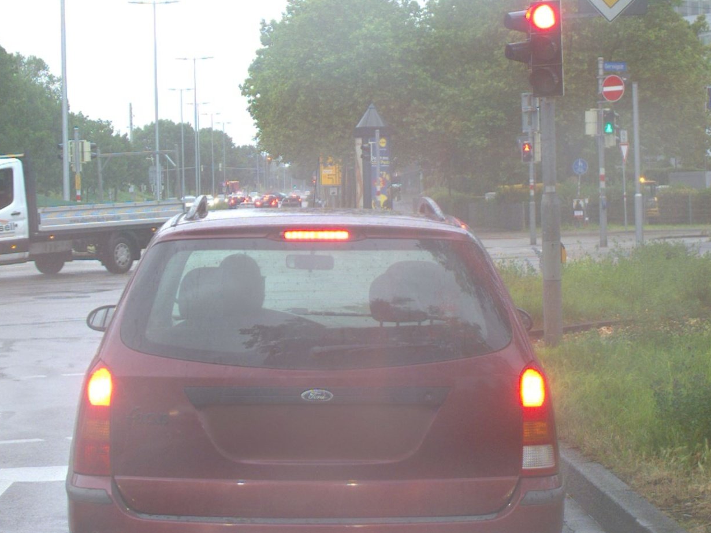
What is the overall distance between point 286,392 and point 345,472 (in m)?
0.30

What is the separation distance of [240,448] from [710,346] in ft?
28.9

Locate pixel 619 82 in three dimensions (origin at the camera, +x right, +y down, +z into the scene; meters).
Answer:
(5.96, -4.14, 44.86)

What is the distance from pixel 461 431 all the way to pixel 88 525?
46.5 inches

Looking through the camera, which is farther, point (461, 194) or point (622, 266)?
point (622, 266)

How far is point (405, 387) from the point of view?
241 inches

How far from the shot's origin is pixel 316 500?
6.07 meters

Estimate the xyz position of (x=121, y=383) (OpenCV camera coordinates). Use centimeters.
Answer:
(-73, 36, 617)

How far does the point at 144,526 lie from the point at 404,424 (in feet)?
2.80

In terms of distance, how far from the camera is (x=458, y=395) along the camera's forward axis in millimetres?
6093

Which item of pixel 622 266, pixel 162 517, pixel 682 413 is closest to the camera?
pixel 162 517

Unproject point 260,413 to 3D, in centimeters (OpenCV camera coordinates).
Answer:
(-29, 45, 610)

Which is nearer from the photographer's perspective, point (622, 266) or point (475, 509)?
point (475, 509)

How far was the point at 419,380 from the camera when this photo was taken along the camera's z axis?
242 inches

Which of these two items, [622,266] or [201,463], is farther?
[622,266]

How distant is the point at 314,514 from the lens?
608 cm

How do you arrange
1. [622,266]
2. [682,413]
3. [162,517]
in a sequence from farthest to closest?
[622,266]
[682,413]
[162,517]

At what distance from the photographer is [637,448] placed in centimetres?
1040

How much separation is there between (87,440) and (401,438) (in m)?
0.97

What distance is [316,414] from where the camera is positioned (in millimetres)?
6038

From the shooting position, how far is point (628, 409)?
1150cm

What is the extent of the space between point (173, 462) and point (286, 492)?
1.18ft

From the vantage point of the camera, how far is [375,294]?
20.1ft
